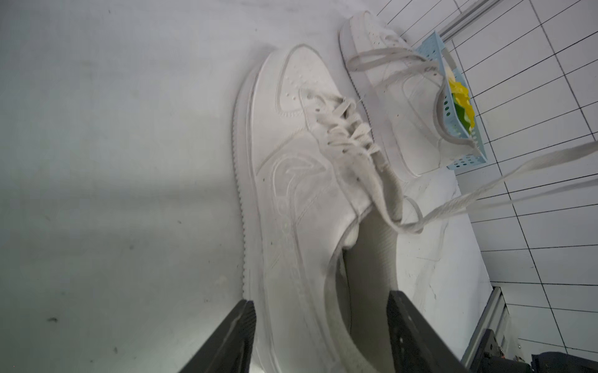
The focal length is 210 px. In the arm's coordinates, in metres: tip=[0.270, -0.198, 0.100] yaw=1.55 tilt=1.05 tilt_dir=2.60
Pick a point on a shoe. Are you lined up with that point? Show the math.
Shoe: at (399, 82)
Where the gripper would land if it went straight down: (235, 295)
Offset right in the picture ≈ 0.171 m
Offset up in the picture ≈ 0.250 m
Picture right, in the arm's axes = (cos(yaw), sin(yaw)) = (cos(1.55), sin(1.55)) = (0.021, 1.000)
Picture up, in the arm's axes = (-sin(yaw), cos(yaw)) = (-1.000, 0.021)
Move = offset right · picture right + offset up · picture up = 0.171 · (0.021, 1.000) + 0.250 · (-1.000, 0.021) = (-0.246, 0.176) m
New position = tip + move = (0.270, -0.198) + (-0.246, 0.176) = (0.024, -0.022) m
Distance to move = √((-0.246)² + 0.176²) = 0.302 m
Lined up (within 0.02 m)? 0.302 ≥ 0.02, so no
